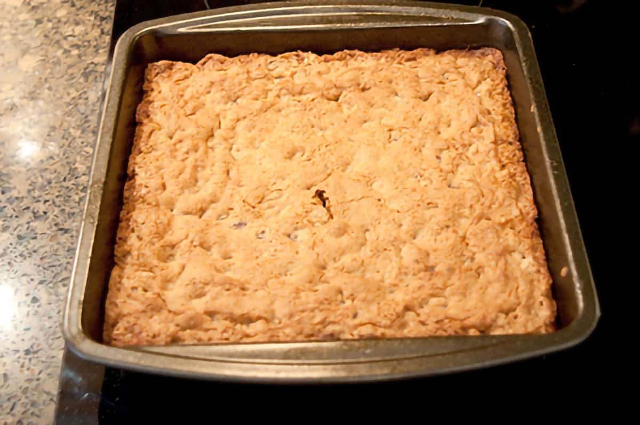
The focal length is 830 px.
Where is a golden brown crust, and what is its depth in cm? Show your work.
Pixel: (328, 202)
Edges: (120, 215), (530, 192)
Size in pixels = sqrt((530 - 120)^2 + (215 - 192)^2) = 411 px
True size: about 21.0 cm
Distance from the camera = focal length * true size / size in pixels = 830 * 21.0 / 411 = 42.4 cm
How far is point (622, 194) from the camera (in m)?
0.459
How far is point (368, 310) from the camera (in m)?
0.398
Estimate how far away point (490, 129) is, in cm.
44.2
